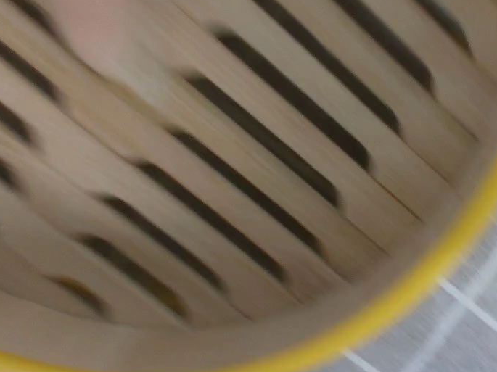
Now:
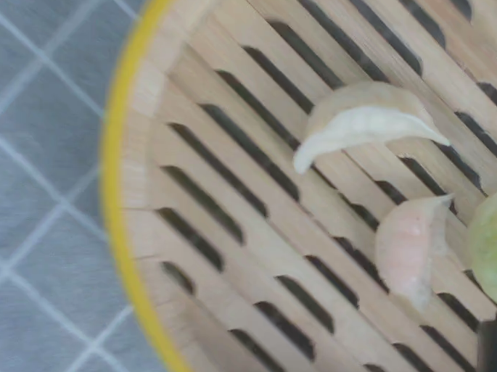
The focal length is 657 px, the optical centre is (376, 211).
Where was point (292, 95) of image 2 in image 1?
out of view
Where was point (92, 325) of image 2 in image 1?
out of view
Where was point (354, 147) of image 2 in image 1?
out of view
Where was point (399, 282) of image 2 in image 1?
[114, 61]
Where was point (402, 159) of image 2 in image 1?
out of view
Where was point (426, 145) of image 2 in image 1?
out of view
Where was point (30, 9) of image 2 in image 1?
out of view
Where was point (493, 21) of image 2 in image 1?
out of view
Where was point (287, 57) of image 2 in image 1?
out of view
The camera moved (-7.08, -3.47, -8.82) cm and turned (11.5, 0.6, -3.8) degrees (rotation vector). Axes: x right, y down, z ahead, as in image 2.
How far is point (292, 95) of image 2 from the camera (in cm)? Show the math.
Same point in image 1: out of view, so can't triangulate
Estimated depth: about 25.4 cm
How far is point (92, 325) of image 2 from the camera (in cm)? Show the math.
Same point in image 1: out of view, so can't triangulate
Estimated depth: about 28.2 cm
